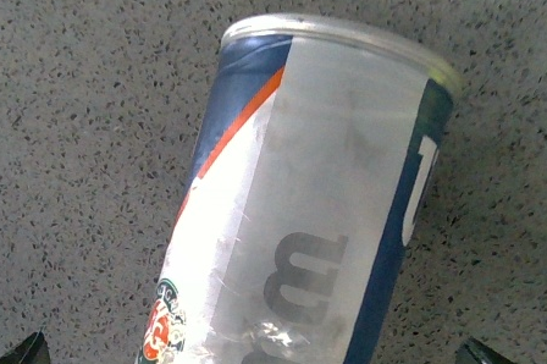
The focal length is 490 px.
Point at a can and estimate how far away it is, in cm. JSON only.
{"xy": [329, 111], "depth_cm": 11.7}
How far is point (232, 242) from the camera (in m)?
0.122
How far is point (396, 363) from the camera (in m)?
0.183
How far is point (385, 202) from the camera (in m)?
0.119
